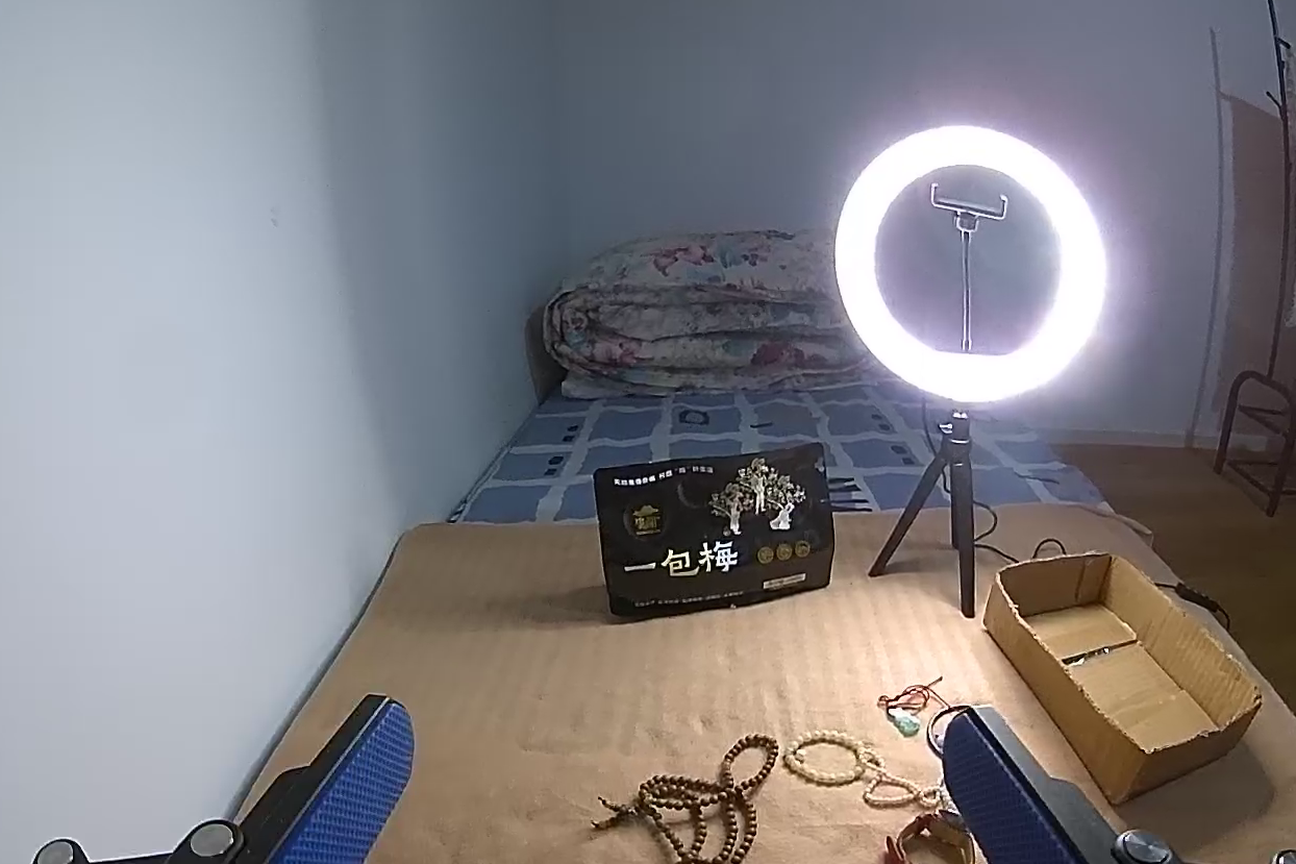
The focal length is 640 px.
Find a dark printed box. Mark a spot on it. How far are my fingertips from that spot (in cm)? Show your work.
Where the fingertips would meet: pixel (668, 691), depth ≈ 13.1 cm
Dark printed box: pixel (689, 531), depth ≈ 62.7 cm
Ahead = object depth − fingertip depth = 62.7 − 13.1 = 49.6 cm
Right of the fingertips ≈ 1.9 cm
Down from the fingertips ≈ -2.8 cm
Distance = √(ahead² + right² + down²) = √(49.6² + 1.9² + (-2.8)²) = 49.7 cm
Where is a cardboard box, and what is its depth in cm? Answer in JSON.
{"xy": [1146, 695], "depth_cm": 45.2}
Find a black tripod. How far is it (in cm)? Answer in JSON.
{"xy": [949, 461], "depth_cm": 60.7}
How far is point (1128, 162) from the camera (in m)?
1.39
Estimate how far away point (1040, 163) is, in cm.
43.5
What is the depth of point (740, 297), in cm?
126.3
